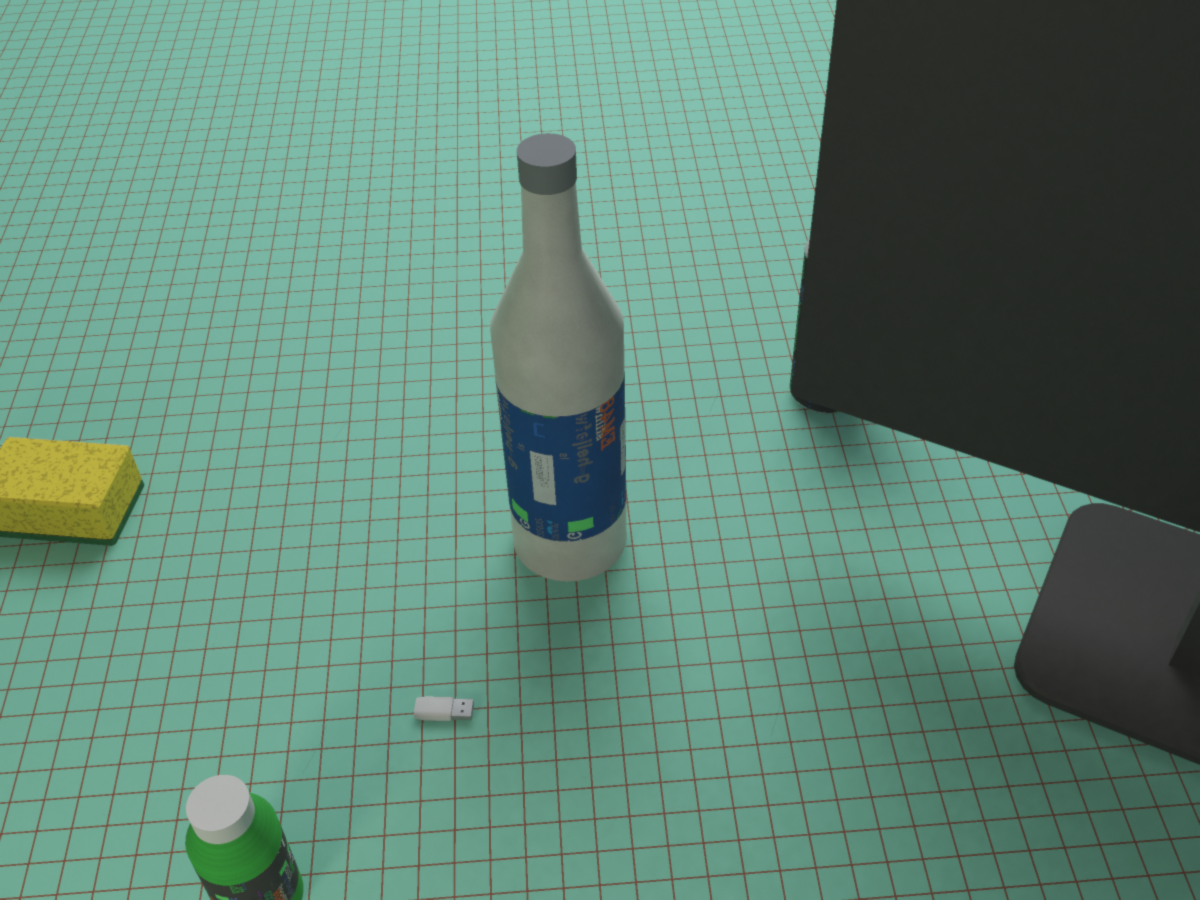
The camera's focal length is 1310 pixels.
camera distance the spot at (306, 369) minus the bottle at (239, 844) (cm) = 36
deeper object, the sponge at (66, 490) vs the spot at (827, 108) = sponge at (66, 490)
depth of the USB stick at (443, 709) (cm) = 77
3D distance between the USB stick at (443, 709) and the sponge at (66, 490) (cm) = 30
